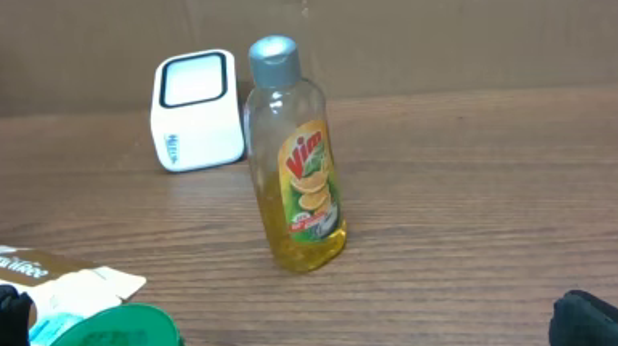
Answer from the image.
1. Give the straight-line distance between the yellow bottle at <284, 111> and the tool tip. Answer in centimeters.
23.9 cm from the fingertips.
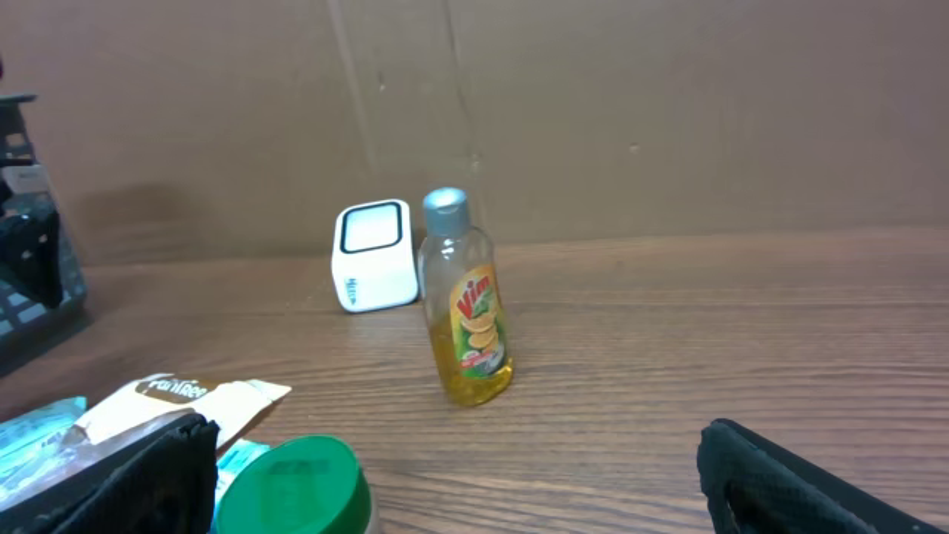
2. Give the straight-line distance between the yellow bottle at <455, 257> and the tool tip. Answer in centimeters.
24.0 cm from the fingertips.
